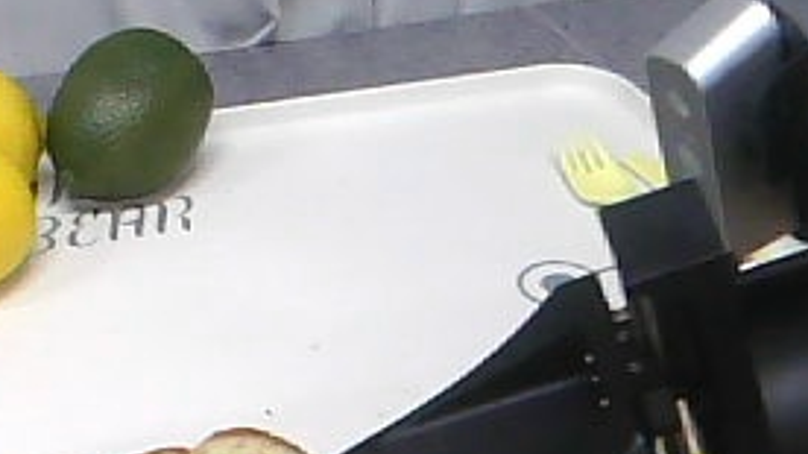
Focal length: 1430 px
### Exceeds 30 mm in width: the dark green fruit? Yes or no?
Yes

### What's the distance between the dark green fruit at 127,118 and the white tray at 355,241?
111 mm

